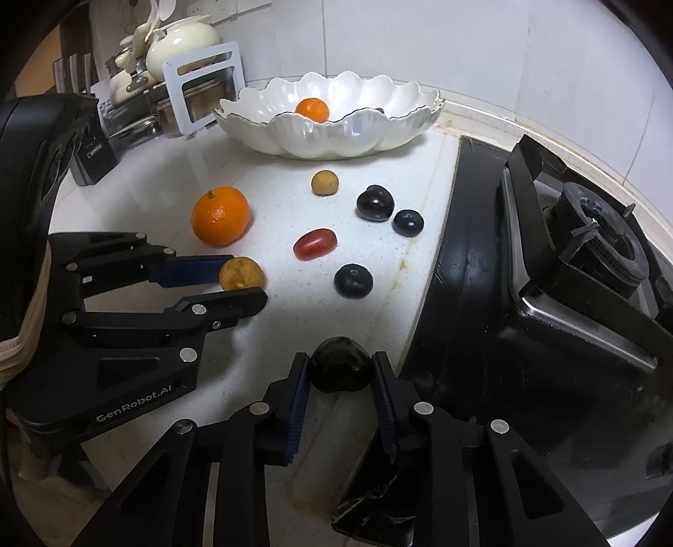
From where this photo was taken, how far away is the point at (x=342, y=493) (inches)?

3.6 in

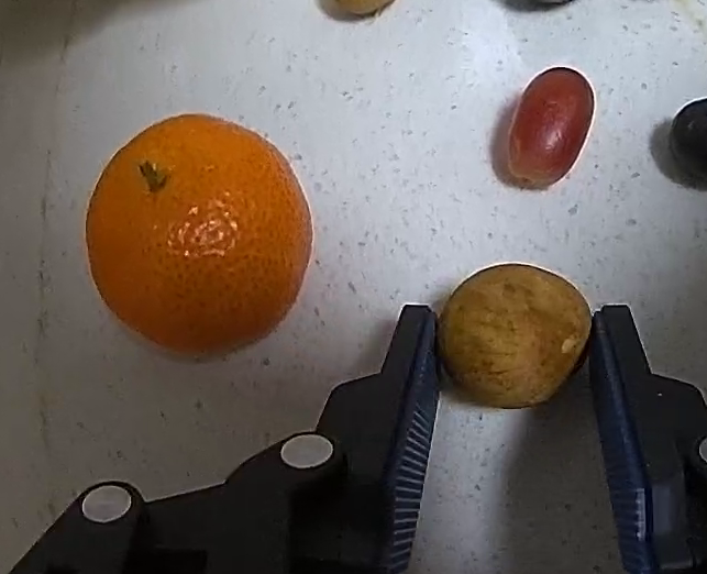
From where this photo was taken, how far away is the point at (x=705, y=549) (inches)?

2.6 in

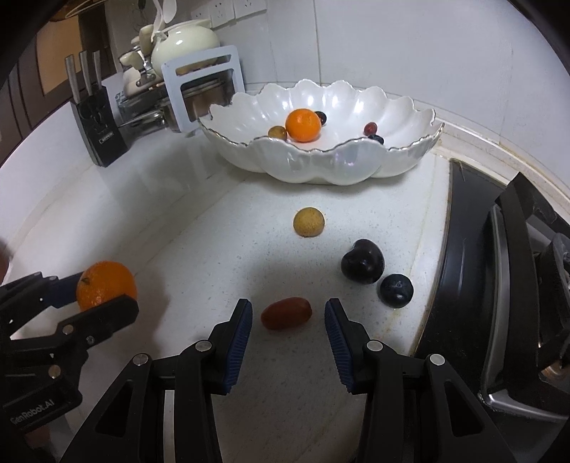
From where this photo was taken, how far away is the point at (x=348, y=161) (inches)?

5.6 in

